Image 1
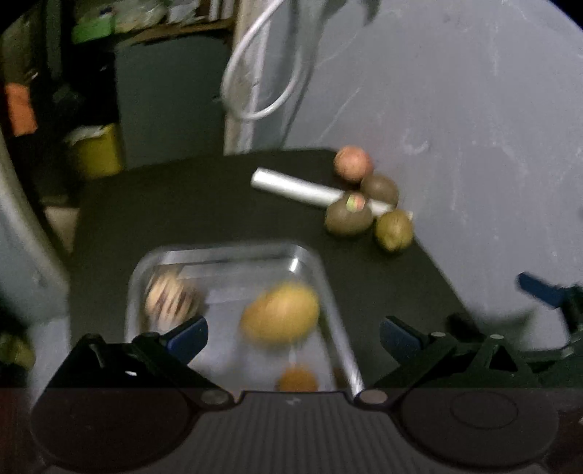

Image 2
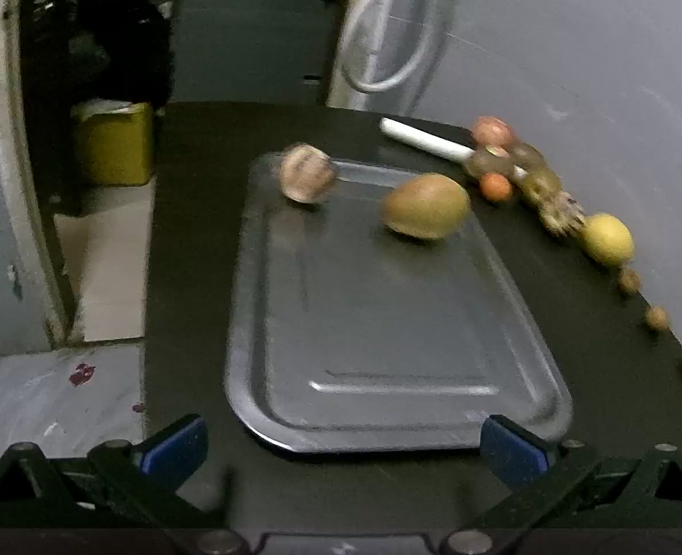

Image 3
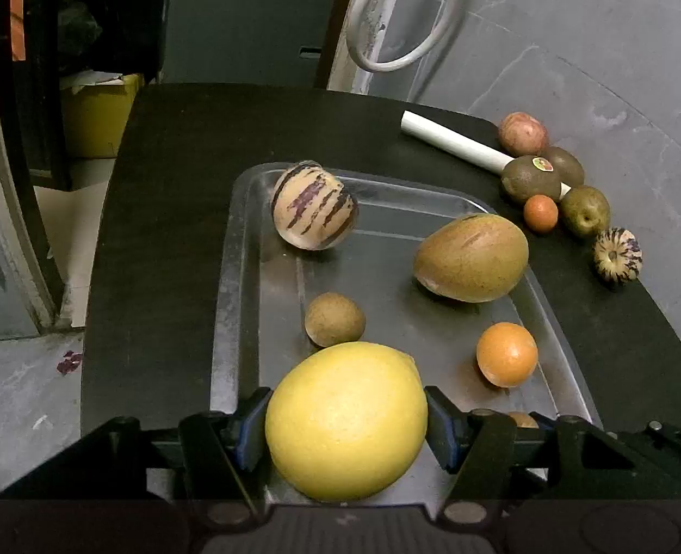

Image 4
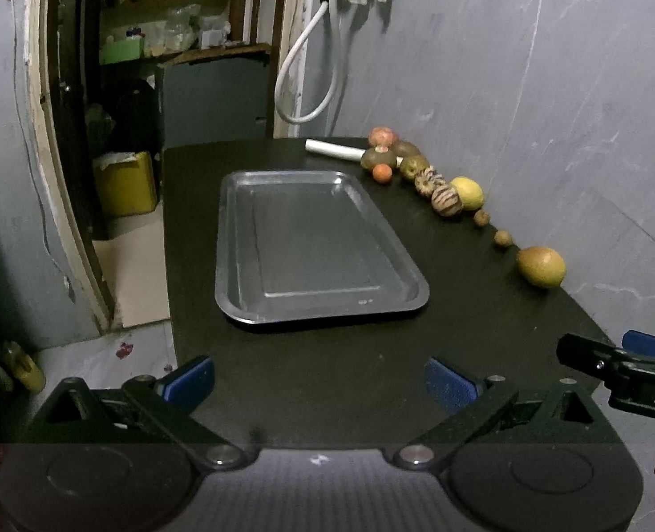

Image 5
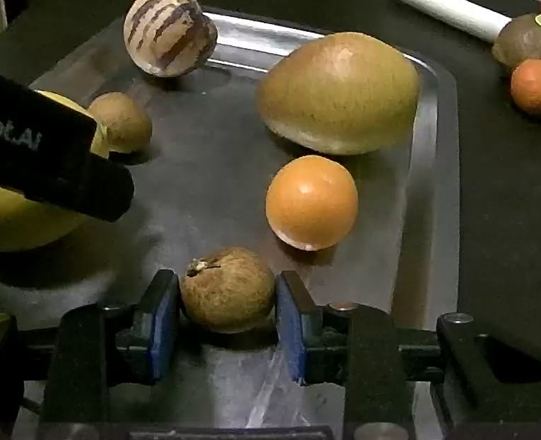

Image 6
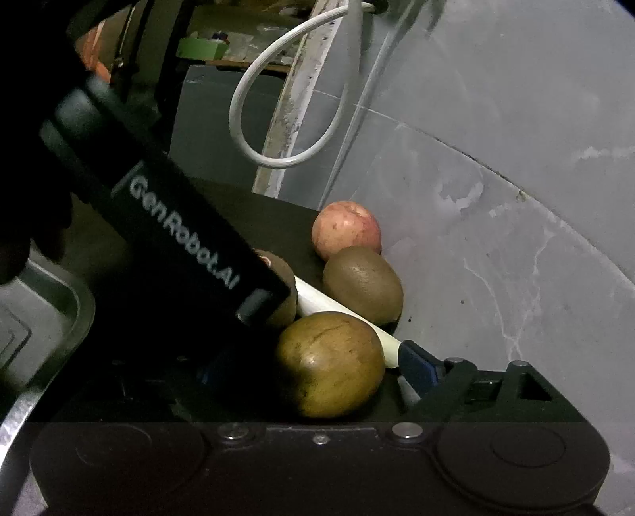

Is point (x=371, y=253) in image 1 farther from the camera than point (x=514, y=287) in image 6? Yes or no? Yes
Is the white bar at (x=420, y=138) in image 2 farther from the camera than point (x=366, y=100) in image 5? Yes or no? Yes
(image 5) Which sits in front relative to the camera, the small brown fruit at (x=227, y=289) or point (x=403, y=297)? The small brown fruit at (x=227, y=289)
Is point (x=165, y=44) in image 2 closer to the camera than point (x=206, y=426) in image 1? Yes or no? No
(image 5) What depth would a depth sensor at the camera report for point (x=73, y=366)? ~3.0 inches
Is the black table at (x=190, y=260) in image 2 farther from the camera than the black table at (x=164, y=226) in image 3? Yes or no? Yes
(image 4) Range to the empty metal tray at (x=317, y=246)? ~14.7 inches
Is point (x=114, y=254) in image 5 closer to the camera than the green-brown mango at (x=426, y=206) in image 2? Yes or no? Yes
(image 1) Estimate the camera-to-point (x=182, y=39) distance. ~24.6 inches
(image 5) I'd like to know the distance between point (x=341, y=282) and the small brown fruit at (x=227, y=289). ~2.4 inches
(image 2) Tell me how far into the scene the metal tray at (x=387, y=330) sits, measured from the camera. ~10.5 inches
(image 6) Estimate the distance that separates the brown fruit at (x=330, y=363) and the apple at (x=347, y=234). ~5.4 inches
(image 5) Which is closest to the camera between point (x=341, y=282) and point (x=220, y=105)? Point (x=341, y=282)
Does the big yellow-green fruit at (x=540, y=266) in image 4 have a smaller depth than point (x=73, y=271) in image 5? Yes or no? No
